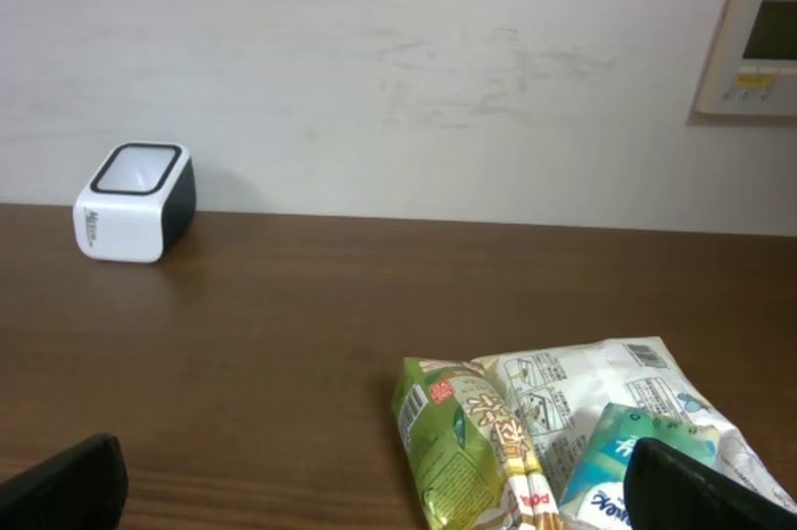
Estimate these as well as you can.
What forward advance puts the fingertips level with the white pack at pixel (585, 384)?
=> Around 17.6 centimetres forward.
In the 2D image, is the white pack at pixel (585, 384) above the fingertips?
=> Yes.
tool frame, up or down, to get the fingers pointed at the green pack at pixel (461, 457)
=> In the end effector's frame, pointing straight at the green pack at pixel (461, 457) requires the gripper to move down.
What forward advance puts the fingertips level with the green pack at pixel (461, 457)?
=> Around 12.5 centimetres forward.
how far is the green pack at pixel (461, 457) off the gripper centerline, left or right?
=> Something like 4.3 centimetres to the right.
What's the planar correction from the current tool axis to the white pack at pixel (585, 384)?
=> It's 12.3 centimetres to the right and 11.2 centimetres down in the gripper's frame.
